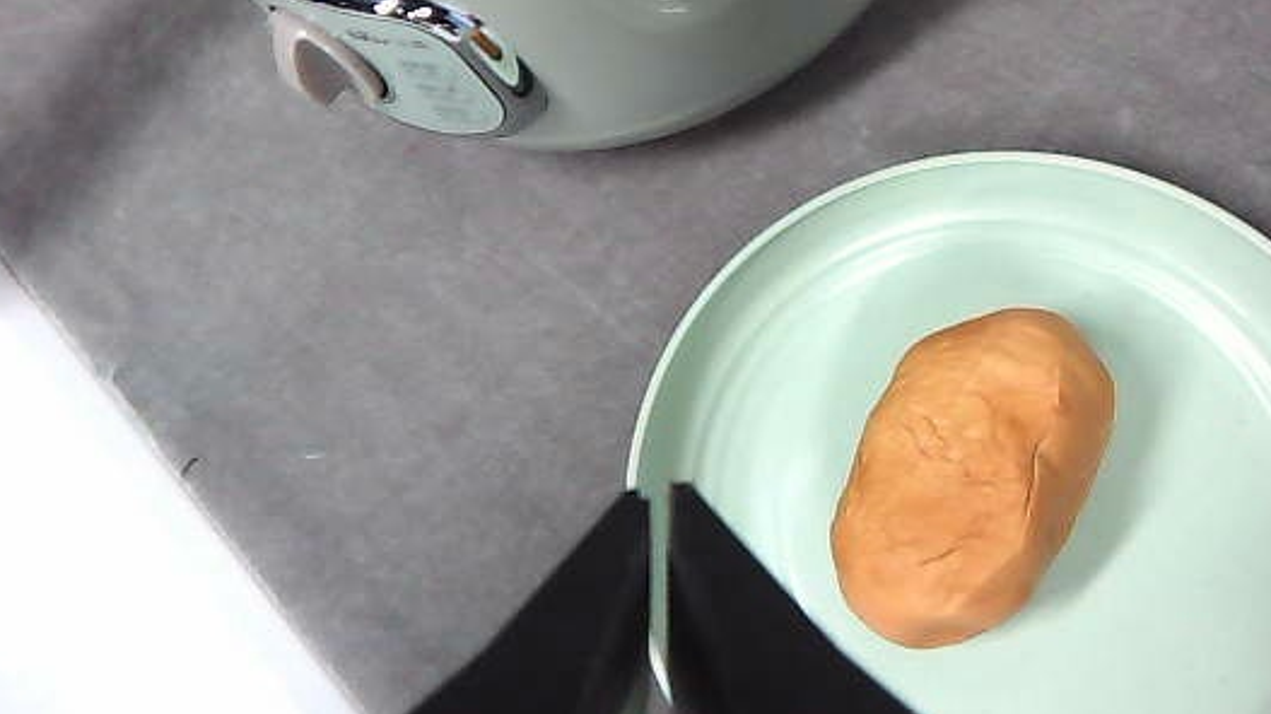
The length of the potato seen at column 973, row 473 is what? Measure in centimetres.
approx. 9.1 cm
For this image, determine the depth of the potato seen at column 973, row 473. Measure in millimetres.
approx. 261 mm
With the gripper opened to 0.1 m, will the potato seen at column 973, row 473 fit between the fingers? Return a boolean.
true
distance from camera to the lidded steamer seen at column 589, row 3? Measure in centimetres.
approx. 28.7 cm
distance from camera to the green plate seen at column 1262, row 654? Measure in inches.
approx. 10.7 in
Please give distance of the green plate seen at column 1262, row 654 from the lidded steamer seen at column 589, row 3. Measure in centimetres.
approx. 23.6 cm
